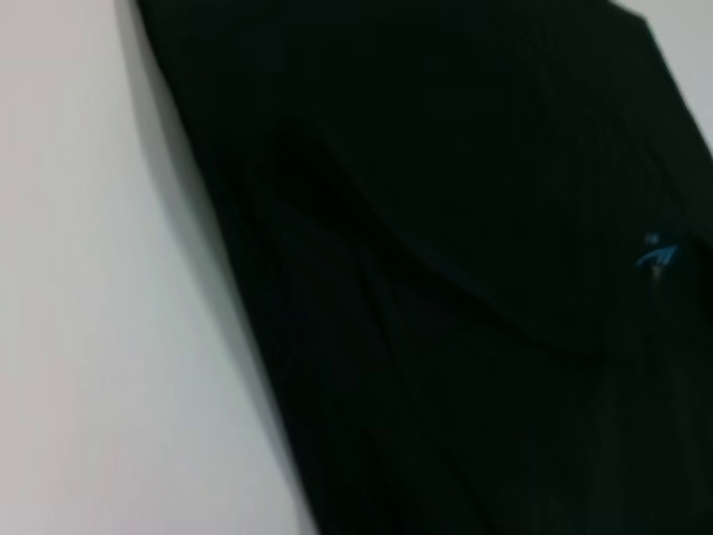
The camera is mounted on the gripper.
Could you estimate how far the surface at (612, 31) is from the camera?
54.1 cm
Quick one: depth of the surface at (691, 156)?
52.3 cm
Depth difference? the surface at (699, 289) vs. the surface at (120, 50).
19.9 cm
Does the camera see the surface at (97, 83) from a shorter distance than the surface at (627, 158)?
yes
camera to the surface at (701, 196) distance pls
49.9 cm
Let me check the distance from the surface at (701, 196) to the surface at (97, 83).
44.2 cm
